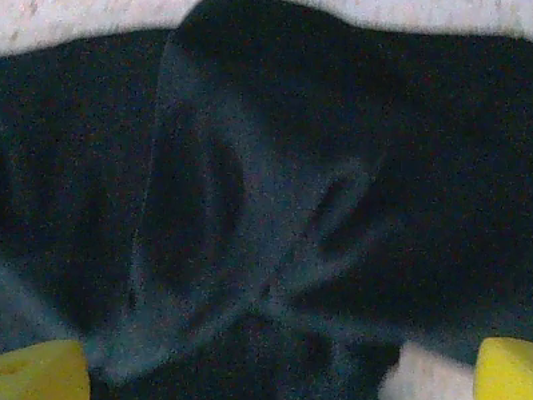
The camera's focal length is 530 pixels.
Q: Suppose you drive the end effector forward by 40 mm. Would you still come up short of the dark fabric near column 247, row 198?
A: Yes
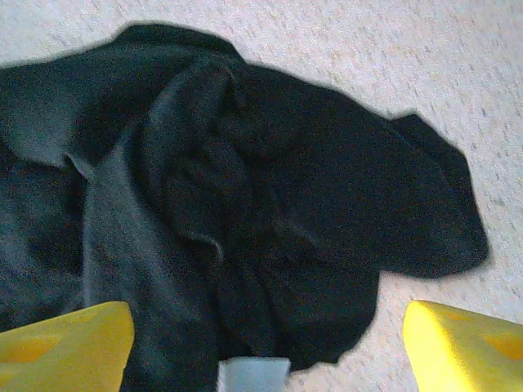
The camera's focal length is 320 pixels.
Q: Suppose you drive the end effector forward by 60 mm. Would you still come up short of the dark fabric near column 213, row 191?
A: Yes
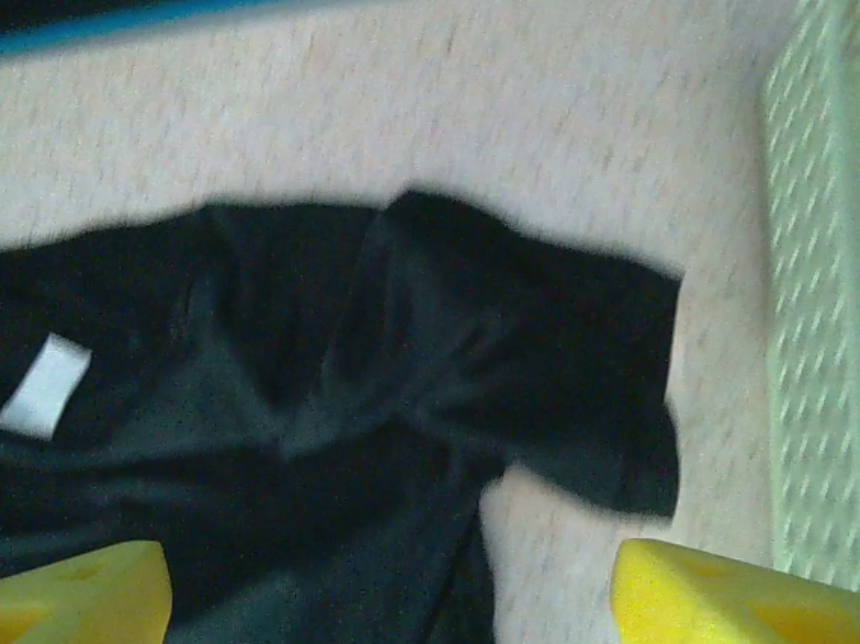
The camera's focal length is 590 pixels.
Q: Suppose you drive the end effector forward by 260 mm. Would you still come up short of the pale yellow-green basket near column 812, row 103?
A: No
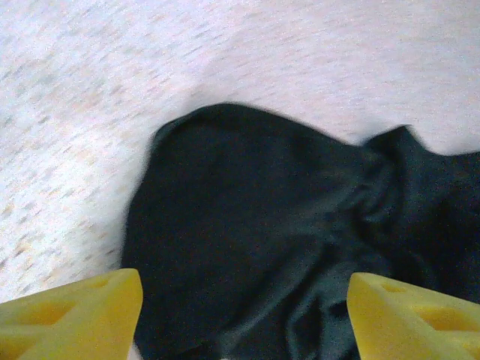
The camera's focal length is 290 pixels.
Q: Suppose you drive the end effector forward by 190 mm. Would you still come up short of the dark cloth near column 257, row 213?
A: No
